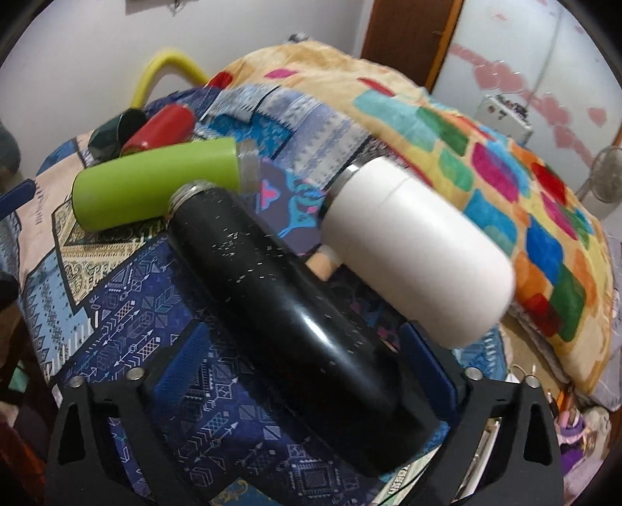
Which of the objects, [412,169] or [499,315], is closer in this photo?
[499,315]

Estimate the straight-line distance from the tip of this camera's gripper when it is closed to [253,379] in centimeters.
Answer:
5.4

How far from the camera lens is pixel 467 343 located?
0.122 metres

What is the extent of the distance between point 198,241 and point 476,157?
23.10 inches

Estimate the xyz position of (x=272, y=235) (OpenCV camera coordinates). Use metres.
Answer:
(-0.017, -0.013, 0.133)

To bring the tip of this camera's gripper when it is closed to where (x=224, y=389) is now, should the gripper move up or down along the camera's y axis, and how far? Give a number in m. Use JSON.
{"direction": "down", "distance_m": 0.048}

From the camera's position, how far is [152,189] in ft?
0.536

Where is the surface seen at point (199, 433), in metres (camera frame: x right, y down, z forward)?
(-0.067, 0.111, 0.113)

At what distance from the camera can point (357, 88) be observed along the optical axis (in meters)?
0.411

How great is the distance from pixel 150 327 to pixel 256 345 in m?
0.095

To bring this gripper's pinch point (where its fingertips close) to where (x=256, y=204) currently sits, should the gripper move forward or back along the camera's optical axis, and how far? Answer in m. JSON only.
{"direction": "forward", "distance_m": 0.092}

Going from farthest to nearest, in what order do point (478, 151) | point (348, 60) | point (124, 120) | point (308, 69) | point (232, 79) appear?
point (348, 60) → point (232, 79) → point (308, 69) → point (478, 151) → point (124, 120)

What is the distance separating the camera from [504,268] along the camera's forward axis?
0.110 m

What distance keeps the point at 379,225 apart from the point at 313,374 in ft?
0.290

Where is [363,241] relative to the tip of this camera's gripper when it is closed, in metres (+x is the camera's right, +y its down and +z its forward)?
(0.035, -0.046, 0.013)

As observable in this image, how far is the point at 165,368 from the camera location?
68 mm

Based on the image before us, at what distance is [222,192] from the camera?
14.2 cm

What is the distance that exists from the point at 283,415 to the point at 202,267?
0.337 ft

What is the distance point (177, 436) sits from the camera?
107 mm

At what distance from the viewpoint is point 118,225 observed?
17.4cm

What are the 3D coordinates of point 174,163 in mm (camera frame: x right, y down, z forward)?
(-104, -76, 163)

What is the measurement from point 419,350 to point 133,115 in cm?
37.2

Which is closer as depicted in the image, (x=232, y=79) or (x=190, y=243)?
(x=190, y=243)

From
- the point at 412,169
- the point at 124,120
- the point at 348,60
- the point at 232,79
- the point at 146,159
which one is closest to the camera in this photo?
the point at 146,159

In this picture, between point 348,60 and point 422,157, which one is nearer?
point 422,157

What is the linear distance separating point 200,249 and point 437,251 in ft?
0.432

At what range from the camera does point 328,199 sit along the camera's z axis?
15.2 centimetres
